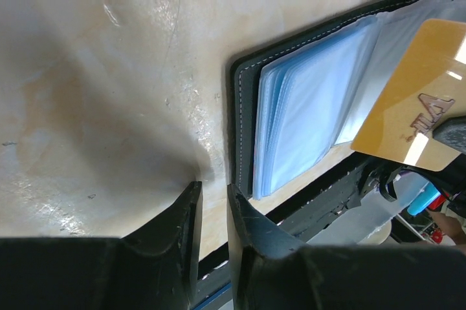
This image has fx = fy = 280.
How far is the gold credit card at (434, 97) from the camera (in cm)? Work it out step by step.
True size ≈ 4.1 cm
Edge pixels: (393, 73), (463, 114)
Size in the image = √((463 − 393)² + (114 − 73)²) = 81 px
Distance from the camera = focal length × true size ÷ size in the image = 280 × 4.1 ÷ 81 = 14.2 cm
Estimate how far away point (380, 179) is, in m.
0.332
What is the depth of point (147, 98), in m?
0.098
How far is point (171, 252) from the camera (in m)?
0.073
